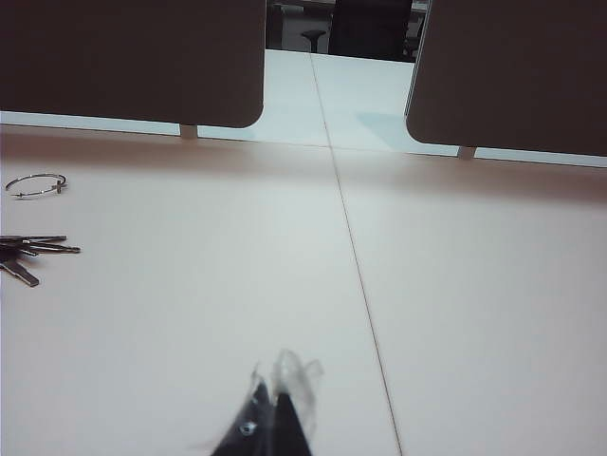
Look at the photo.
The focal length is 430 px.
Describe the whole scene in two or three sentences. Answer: A pale desktop with a thin seam running along it holds a bunch of keys and a thin metal ring at the left. Dark divider panels stand across the far side, with a gap between them showing more desk and a dark chair beyond. The dark tip of the gripper pokes in at the bottom, with a blurry, wispy patch beside it.
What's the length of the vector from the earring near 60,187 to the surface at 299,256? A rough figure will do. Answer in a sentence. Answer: A string stretched from the earring near 60,187 to the surface at 299,256 would measure 27 cm.
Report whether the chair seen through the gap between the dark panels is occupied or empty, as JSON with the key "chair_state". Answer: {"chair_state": "empty"}
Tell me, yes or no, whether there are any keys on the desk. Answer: Yes, there are keys on the left side of the desk.
